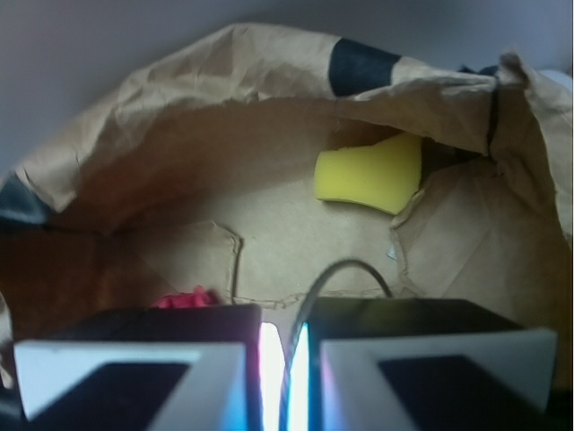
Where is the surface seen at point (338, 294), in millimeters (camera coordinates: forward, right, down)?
(174, 39, 44)

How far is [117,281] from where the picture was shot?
0.209 metres

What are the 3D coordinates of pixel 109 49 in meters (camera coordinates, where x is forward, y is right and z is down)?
(0.240, -0.139, -0.145)

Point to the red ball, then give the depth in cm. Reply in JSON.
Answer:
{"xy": [188, 297], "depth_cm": 16.1}

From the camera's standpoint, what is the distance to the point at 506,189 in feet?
0.464

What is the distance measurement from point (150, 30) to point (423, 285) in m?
0.273

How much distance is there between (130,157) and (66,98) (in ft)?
0.572

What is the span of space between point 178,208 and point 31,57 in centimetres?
23.2

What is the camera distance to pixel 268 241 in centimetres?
18.9

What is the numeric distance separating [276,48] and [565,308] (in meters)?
0.177

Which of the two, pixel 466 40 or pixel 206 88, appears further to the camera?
pixel 466 40

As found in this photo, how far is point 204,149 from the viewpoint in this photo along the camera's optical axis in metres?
0.173

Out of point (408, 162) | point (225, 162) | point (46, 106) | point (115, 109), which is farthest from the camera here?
point (46, 106)

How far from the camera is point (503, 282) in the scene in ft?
0.486

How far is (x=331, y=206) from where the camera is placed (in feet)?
0.596

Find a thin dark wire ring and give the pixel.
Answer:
(345, 262)

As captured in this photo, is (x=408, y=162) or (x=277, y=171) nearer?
(x=408, y=162)

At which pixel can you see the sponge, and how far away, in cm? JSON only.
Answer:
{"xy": [369, 172], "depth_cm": 14.9}

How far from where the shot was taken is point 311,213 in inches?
7.25

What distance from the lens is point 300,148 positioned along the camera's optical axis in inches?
6.99
